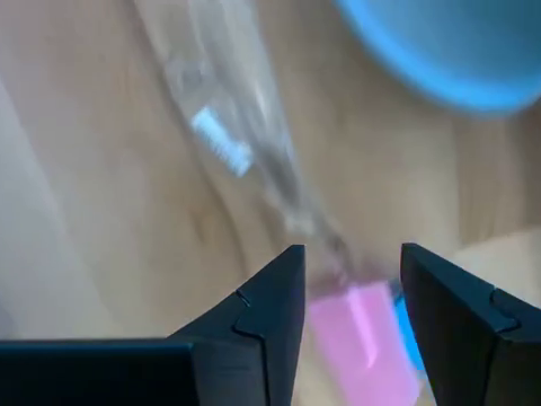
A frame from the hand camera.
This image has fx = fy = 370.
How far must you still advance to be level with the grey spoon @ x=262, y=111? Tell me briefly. 0.034 m more.
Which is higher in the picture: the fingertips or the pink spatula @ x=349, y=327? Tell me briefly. In the picture, the fingertips appear higher than the pink spatula @ x=349, y=327.
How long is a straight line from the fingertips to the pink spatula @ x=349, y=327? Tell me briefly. About 0.039 m.
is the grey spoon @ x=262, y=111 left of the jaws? Yep.
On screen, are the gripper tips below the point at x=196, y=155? Yep.
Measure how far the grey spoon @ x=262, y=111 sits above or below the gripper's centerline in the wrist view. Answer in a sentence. That's 0.040 m up, gripper frame.
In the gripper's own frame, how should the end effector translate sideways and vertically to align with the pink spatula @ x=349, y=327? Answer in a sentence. Move 0.002 m left and 0.036 m down.
